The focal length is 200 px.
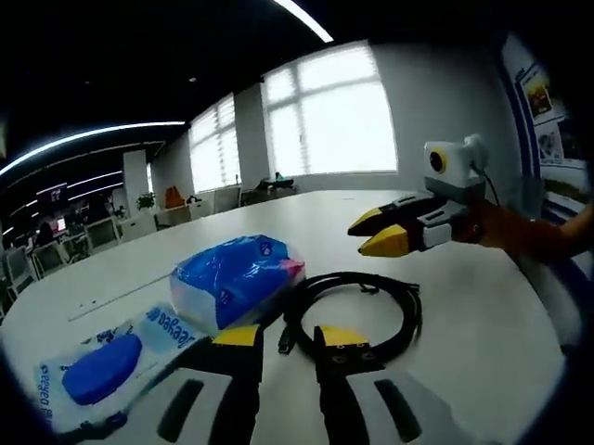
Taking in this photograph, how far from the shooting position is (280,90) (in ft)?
7.502

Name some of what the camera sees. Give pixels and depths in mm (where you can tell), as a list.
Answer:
- blue tissue pack [235, 280]: 176 mm
- white table [473, 305]
- coiled black cable [353, 310]

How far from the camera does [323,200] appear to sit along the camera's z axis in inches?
41.09

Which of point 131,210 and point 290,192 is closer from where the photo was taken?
point 290,192

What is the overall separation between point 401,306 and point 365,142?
220.5cm

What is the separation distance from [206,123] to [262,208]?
3572 millimetres

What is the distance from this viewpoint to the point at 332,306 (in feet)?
0.643

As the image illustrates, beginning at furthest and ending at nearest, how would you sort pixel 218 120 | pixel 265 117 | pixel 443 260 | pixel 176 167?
pixel 176 167
pixel 218 120
pixel 265 117
pixel 443 260

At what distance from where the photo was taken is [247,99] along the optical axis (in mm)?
2560

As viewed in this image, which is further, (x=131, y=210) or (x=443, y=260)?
(x=131, y=210)

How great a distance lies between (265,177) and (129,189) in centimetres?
371.6

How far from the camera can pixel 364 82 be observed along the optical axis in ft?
5.466

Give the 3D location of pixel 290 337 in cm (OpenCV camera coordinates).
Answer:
(-0.3, 8.8, 15.2)

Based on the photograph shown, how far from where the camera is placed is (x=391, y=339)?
0.123 metres

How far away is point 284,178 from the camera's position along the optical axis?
242.3cm

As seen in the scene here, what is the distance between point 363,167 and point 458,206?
6.997ft

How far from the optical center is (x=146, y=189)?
12.840 feet

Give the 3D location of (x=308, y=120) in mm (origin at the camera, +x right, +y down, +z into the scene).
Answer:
(190, -1471, 2236)
